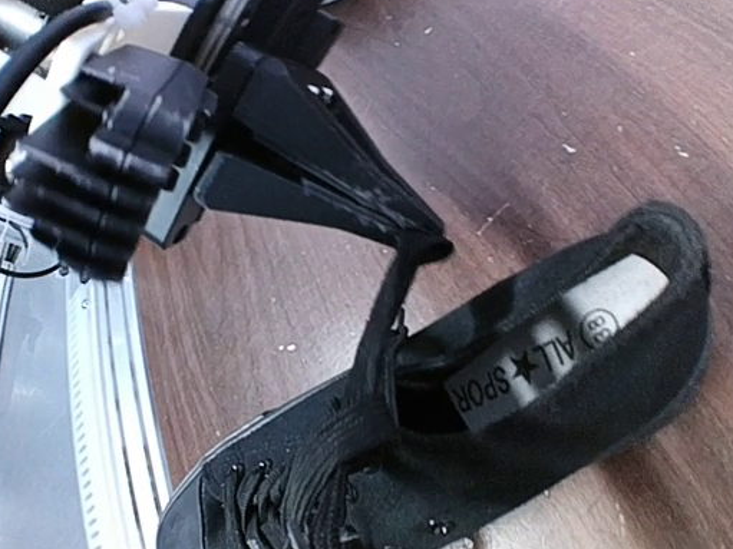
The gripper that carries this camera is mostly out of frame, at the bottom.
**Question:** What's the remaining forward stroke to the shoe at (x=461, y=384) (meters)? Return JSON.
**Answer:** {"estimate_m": 0.069}

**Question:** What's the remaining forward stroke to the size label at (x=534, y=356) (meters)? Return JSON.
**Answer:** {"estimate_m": 0.062}

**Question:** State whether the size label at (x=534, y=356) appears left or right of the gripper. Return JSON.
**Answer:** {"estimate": "right"}

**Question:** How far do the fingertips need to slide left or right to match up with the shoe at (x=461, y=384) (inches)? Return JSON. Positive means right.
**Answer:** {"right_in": 1.9}

